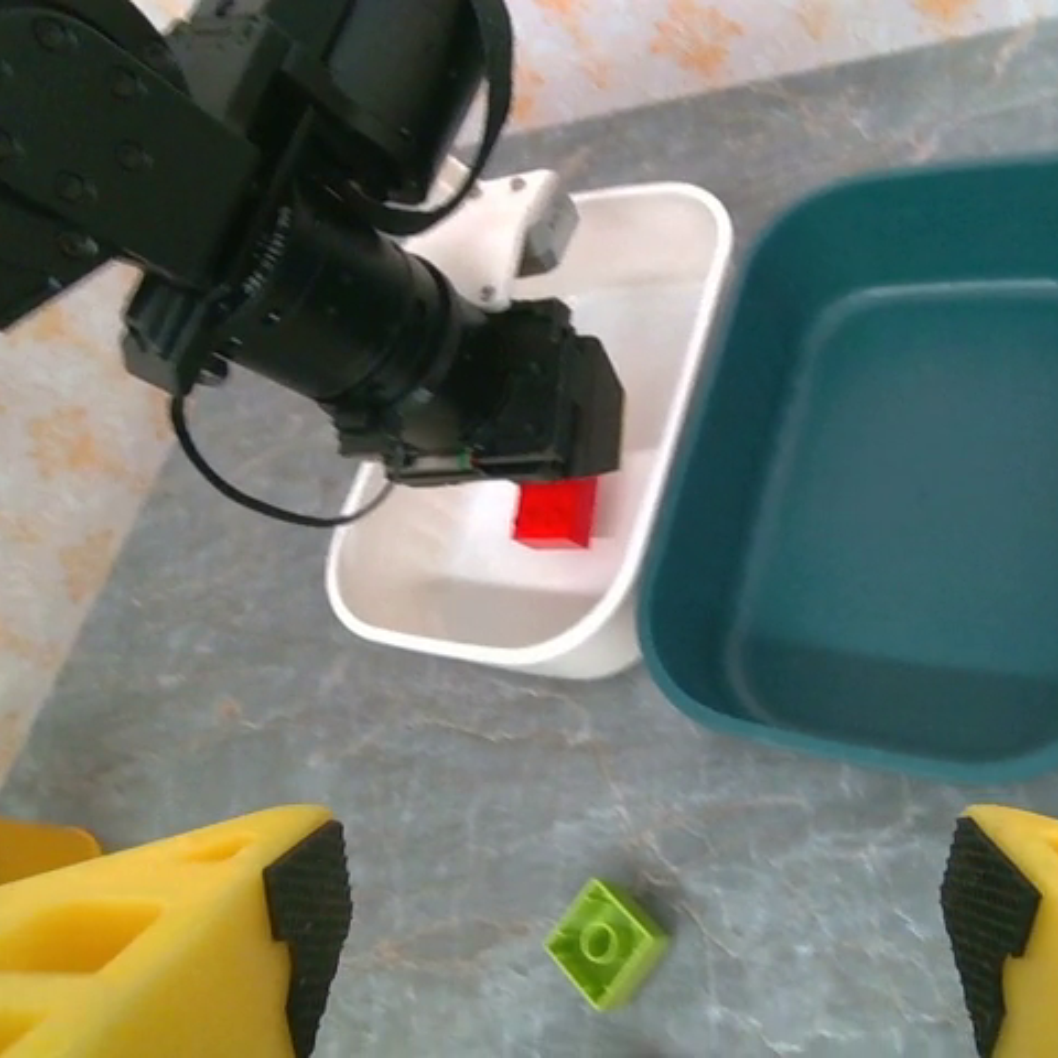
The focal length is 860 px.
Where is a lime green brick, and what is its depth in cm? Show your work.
Position in the image: (607, 944)
Endpoints: (562, 914), (646, 978)
Size in pixels = sqrt((646 - 562)^2 + (978 - 914)^2) = 106 px
Actual size ≈ 3.8 cm
Distance from the camera = focal length * actual size / size in pixels = 860 * 3.8 / 106 = 30.8 cm
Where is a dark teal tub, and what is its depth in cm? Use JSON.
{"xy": [920, 441], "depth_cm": 36.8}
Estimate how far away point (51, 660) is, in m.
0.622
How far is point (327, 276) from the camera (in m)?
0.232
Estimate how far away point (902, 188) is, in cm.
35.5
